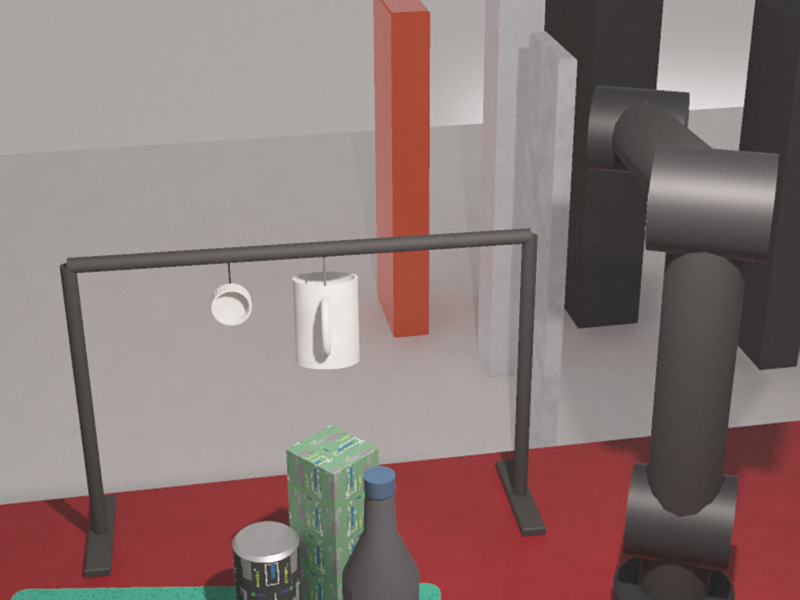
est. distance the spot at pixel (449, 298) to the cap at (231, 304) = 283cm
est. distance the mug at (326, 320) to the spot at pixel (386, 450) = 204cm
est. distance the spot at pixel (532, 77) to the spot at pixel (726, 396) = 168cm
